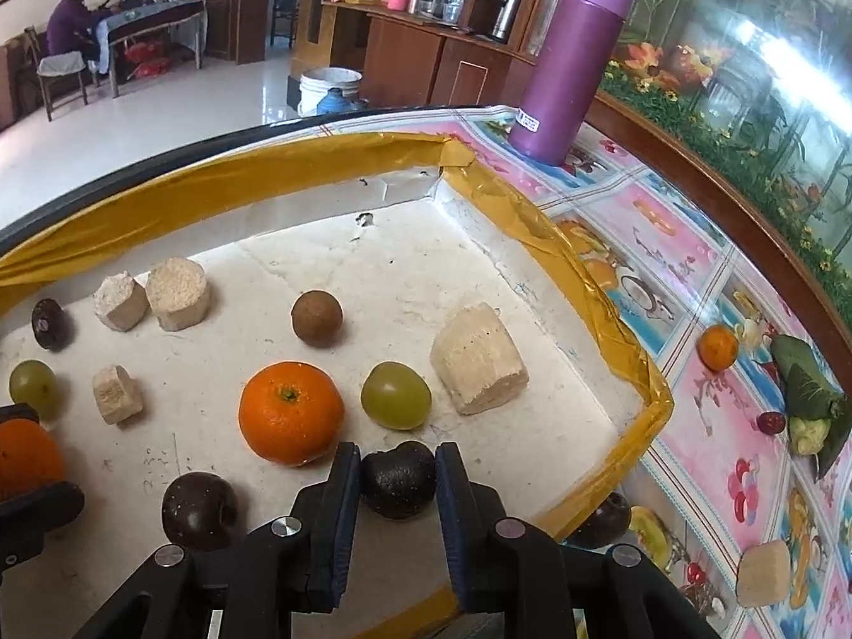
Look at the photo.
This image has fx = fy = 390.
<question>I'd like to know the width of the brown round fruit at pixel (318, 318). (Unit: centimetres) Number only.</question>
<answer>2.1</answer>
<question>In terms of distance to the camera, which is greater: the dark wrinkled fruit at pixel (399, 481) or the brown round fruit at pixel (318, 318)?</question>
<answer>brown round fruit</answer>
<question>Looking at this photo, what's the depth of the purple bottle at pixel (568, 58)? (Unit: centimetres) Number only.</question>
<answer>23.9</answer>
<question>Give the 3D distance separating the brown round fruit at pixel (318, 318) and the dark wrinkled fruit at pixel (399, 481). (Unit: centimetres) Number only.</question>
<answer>7.0</answer>
